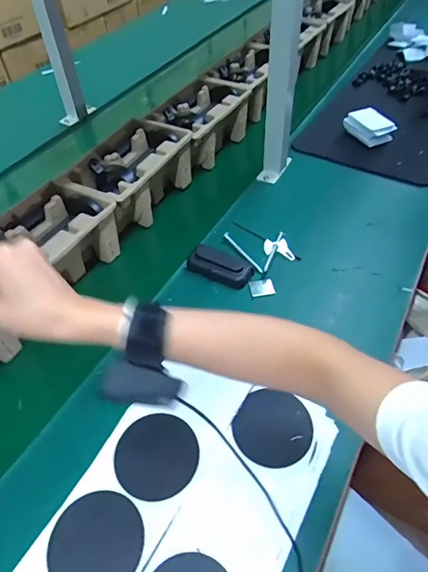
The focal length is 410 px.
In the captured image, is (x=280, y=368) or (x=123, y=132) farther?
(x=123, y=132)

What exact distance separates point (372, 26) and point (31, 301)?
1907 millimetres

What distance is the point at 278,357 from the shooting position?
0.36 meters

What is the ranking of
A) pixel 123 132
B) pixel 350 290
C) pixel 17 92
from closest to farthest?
1. pixel 350 290
2. pixel 123 132
3. pixel 17 92

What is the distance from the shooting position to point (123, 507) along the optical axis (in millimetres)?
434

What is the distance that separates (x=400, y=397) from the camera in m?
0.29

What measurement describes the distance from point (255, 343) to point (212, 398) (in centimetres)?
15.7

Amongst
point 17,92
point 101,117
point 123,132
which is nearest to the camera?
point 123,132

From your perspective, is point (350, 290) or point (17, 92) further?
point (17, 92)

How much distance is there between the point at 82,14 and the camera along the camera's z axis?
6.633 ft

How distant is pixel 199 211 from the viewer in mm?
875

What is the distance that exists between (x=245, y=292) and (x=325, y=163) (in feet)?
1.31

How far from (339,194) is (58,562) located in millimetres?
706

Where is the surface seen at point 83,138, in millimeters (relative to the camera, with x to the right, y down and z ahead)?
(-348, -393, 1099)

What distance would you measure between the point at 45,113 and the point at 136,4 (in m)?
1.59

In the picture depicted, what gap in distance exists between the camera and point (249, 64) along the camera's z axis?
104.6 centimetres

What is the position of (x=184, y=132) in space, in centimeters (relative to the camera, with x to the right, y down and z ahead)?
(-5.6, -29.0, 78.1)

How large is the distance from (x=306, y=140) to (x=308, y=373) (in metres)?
0.86

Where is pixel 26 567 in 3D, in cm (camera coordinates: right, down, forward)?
(-18.1, 27.2, 39.9)

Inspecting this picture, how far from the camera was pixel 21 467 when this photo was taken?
1.568ft

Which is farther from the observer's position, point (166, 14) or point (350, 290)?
point (166, 14)

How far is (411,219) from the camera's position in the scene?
2.333ft

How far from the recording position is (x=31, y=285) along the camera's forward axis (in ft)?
1.14
